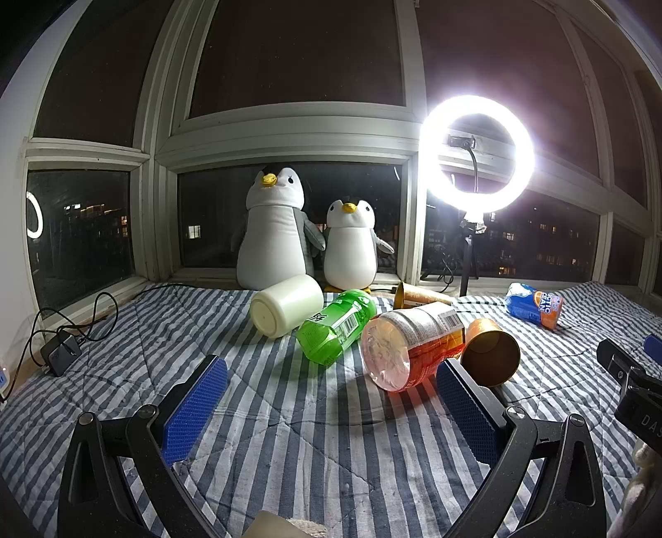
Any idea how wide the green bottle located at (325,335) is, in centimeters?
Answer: About 5.4cm
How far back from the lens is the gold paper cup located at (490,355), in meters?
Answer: About 0.264m
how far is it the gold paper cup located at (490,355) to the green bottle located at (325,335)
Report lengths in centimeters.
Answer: About 21.0cm
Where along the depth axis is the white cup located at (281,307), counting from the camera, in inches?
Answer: About 13.3in
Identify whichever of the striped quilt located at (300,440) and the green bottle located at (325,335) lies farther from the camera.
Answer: The green bottle
